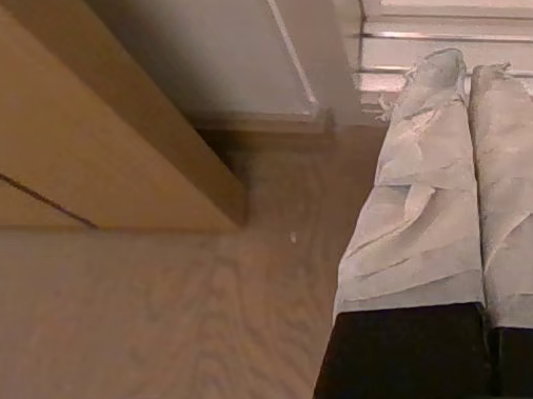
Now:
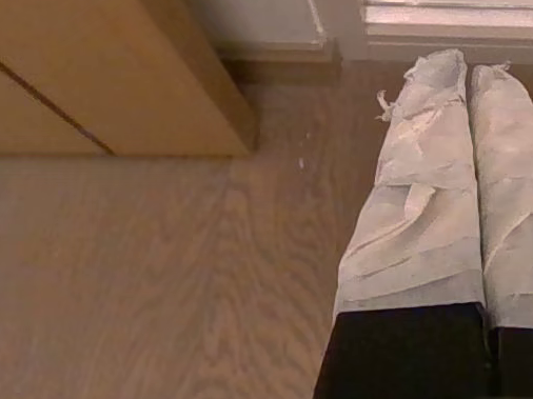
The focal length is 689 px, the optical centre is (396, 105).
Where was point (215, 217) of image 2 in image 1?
[202, 295]
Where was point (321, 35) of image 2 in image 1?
[313, 105]
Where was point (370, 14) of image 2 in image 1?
[364, 81]
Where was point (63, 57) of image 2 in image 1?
[37, 152]
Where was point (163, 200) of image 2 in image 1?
[148, 276]
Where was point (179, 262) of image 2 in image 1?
[165, 344]
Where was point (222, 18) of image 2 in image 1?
[209, 90]
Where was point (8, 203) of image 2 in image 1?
out of view
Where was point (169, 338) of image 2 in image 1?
out of view
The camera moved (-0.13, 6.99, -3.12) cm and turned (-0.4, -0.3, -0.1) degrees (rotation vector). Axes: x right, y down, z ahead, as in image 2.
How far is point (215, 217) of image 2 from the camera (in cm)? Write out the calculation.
In image 1: (202, 295)
Lens distortion: small
Corrected for the turn = (202, 295) rotated by (0.4, 0.3, 0.1) degrees = (206, 289)
Shift in y = 289 - 217 = 72 px
Pixels from centre = 289 - 105 = 184 px
Depth = (focal length * move down - pixels from centre * move ahead) / shift = (689 * 6.99 - 184 * (-3.12)) / 72 = (4816.11 - (-574.08)) / 72 = 5390.19 / 72 = 74.9 cm
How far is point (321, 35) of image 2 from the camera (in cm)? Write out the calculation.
In image 1: (313, 105)
Lens distortion: small
Corrected for the turn = (313, 105) rotated by (0.4, 0.3, 0.1) degrees = (317, 100)
Shift in y = 100 - 35 = 65 px
Pixels from centre = 100 - 105 = -5 px
Depth = (focal length * move down - pixels from centre * move ahead) / shift = (689 * 6.99 - (-5) * (-3.12)) / 65 = (4816.11 - 15.6) / 65 = 4800.51 / 65 = 73.9 cm
